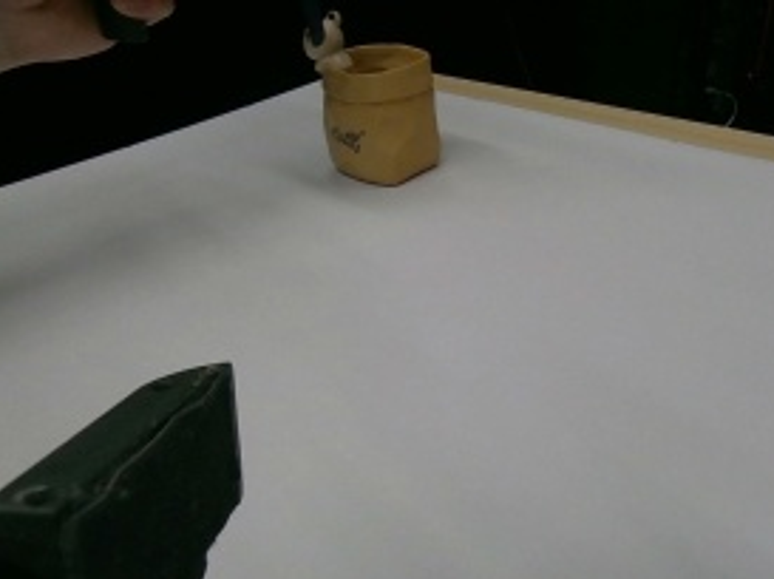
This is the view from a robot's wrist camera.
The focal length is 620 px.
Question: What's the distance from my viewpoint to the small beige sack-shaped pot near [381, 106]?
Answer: 40.0 centimeters

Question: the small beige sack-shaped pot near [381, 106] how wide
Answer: 7.7 centimeters

